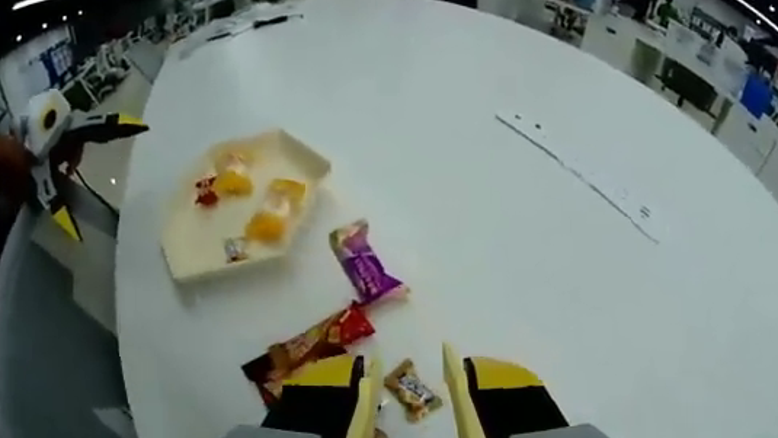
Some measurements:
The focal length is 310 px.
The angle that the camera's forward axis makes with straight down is 40°.
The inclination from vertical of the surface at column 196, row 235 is 89°.
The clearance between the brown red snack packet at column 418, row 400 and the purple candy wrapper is 0.053 m.
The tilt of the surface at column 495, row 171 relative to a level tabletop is 0°.
